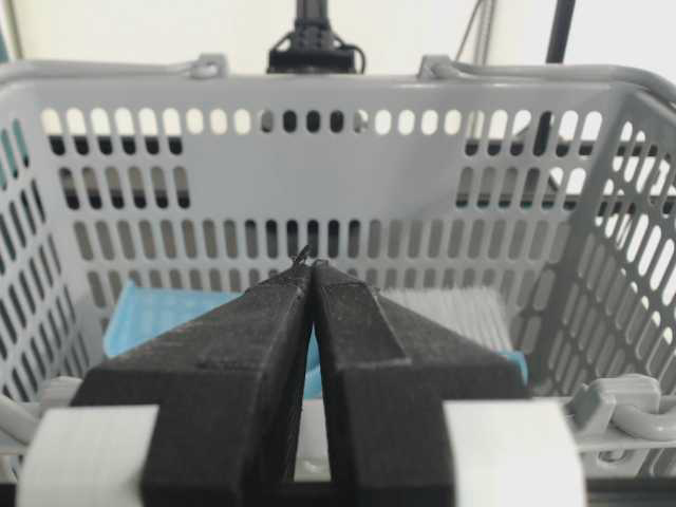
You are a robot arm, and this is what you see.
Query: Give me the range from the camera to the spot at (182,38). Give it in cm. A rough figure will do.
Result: 103
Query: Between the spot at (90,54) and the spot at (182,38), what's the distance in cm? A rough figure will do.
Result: 15
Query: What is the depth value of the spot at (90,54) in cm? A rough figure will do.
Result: 105
